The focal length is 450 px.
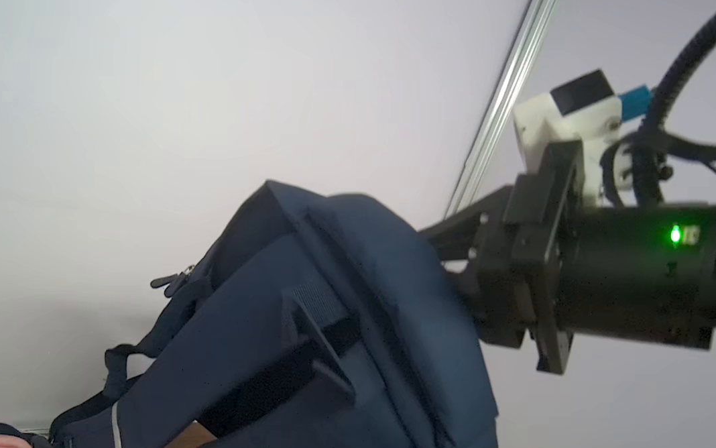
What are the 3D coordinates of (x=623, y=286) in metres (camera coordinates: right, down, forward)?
(0.108, 0.027, 0.211)

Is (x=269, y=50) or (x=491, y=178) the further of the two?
(x=491, y=178)

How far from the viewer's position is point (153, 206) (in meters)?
0.575

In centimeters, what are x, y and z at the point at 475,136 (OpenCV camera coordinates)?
(20.6, -14.3, 92.7)

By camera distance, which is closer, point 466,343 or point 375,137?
point 466,343

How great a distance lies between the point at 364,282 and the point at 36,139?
1.454 ft

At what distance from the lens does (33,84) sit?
0.458 m

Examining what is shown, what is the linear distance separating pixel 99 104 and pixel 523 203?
1.599 feet

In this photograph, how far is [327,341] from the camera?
263 millimetres

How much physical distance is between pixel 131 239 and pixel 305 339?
0.413 metres

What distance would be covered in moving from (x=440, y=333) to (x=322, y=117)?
1.710 feet

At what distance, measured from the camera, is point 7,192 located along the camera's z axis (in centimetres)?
46.1

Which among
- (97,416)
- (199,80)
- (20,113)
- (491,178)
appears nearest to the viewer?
(97,416)

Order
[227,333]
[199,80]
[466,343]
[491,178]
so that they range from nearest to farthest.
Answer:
[466,343] < [227,333] < [199,80] < [491,178]

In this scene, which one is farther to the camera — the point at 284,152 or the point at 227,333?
the point at 284,152

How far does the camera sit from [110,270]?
0.560m

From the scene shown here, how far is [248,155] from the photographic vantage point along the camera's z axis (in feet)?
2.118

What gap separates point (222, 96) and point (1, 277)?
353 mm

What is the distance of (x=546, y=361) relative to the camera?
25.0 centimetres

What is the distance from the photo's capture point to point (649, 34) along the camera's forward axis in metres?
0.774

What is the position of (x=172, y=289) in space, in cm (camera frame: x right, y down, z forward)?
(-16.7, 5.5, 38.0)

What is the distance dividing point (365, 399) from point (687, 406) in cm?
54.5

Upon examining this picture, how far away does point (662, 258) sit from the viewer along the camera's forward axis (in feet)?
0.665
